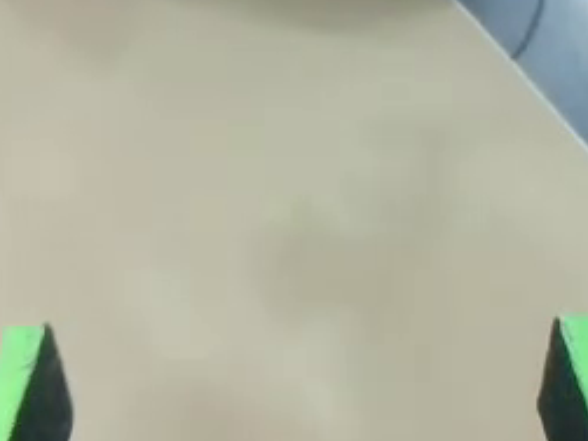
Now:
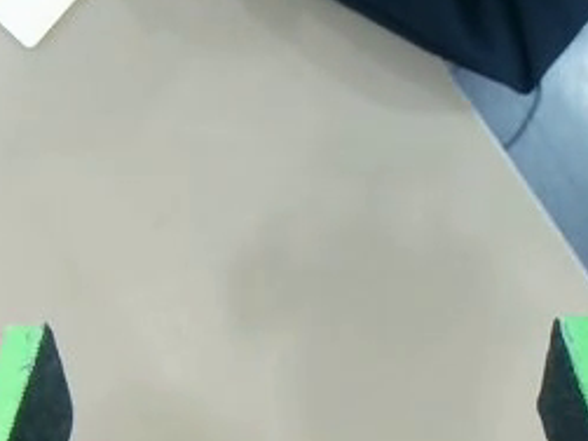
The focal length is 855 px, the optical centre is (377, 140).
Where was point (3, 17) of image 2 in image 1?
out of view
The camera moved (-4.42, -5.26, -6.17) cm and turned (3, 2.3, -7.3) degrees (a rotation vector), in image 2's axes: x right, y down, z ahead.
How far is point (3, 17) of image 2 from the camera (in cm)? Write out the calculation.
Same point in image 1: out of view, so can't triangulate
Estimated depth: about 58.1 cm
